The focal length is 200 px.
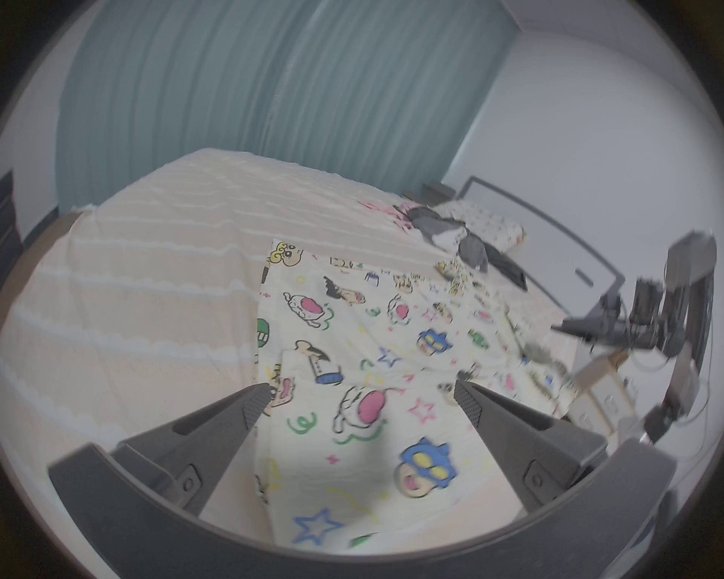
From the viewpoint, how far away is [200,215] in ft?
0.909

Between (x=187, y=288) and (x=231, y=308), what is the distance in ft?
0.196

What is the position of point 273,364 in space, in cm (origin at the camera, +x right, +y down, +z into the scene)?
(-7.0, 6.0, 14.3)

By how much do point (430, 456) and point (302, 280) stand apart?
0.220 m

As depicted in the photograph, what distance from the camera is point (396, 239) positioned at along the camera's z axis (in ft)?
1.749

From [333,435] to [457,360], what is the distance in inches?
7.40

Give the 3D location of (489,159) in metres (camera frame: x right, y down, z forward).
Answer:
(1.154, -1.166, 1.350)

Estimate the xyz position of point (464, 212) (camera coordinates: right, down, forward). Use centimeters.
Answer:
(80.6, -60.0, 134.8)

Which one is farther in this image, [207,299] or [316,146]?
[316,146]

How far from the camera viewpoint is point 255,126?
2.902 ft

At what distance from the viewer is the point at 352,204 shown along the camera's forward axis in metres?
0.634

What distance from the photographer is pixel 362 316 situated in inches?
9.34

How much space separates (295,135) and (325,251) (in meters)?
1.223

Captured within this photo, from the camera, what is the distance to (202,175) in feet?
1.396

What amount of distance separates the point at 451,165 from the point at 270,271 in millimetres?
2199

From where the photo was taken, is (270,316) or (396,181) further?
(396,181)

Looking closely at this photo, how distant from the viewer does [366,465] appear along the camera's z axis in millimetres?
97

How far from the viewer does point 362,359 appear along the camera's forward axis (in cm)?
18.4

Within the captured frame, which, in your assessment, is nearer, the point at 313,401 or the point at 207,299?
the point at 313,401

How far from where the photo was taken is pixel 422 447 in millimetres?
117

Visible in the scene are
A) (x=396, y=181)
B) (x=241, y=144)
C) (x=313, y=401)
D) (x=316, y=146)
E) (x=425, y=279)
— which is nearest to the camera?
(x=313, y=401)

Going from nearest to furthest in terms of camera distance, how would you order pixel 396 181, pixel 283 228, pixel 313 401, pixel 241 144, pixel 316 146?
pixel 313 401 < pixel 283 228 < pixel 241 144 < pixel 316 146 < pixel 396 181

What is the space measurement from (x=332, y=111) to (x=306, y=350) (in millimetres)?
1506
